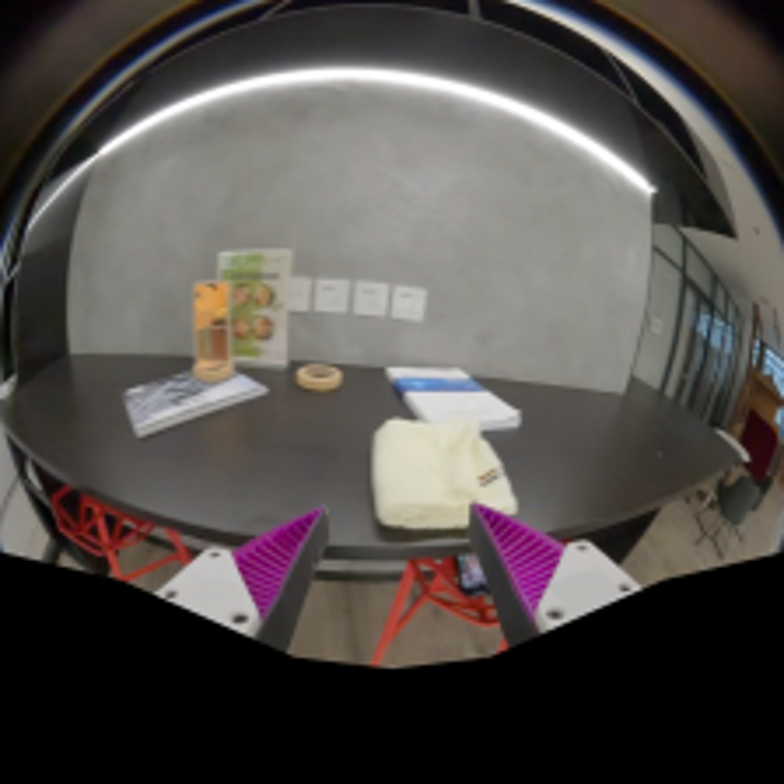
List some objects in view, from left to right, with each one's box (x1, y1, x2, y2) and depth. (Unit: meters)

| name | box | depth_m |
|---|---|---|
| gray magazine | [126, 371, 270, 438] | 0.521 |
| tape roll | [192, 360, 234, 382] | 0.598 |
| tape roll | [298, 364, 343, 392] | 0.710 |
| cream folded towel | [371, 420, 518, 528] | 0.374 |
| blue and white book | [385, 368, 522, 430] | 0.665 |

